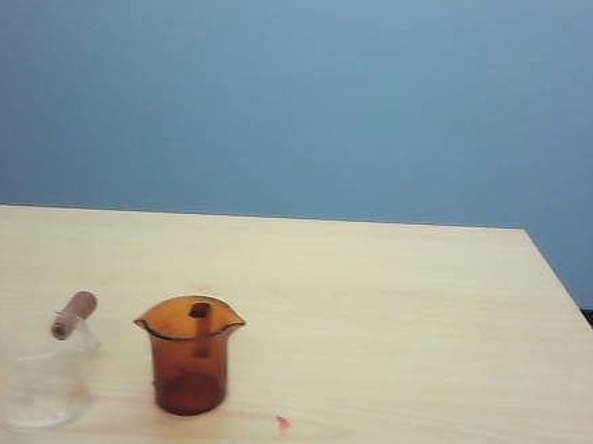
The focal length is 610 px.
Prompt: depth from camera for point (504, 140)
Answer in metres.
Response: 1.82

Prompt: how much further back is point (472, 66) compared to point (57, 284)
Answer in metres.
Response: 1.15

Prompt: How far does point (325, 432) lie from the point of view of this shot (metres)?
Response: 0.39

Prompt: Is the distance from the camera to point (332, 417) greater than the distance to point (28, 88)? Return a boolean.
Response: False

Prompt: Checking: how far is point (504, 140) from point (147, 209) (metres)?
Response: 1.08

